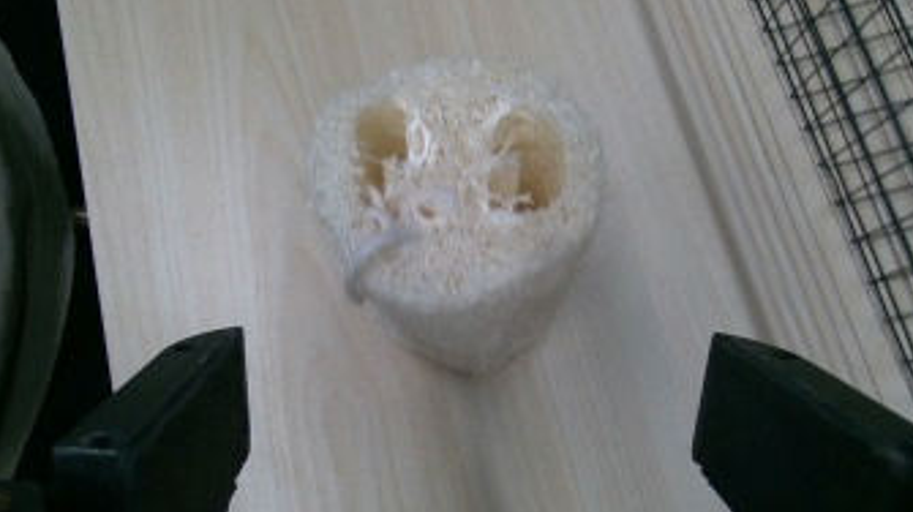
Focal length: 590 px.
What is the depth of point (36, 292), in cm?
28.9
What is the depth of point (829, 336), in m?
0.185
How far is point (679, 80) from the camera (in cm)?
20.4
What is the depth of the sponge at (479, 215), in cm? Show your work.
Physical size ≈ 5.7 cm
Edges: (318, 131), (573, 265)
Size in pixels = sqrt((573 - 318)^2 + (265 - 131)^2) = 288 px
Distance = focal length * physical size / size in pixels = 590 * 5.7 / 288 = 11.7 cm
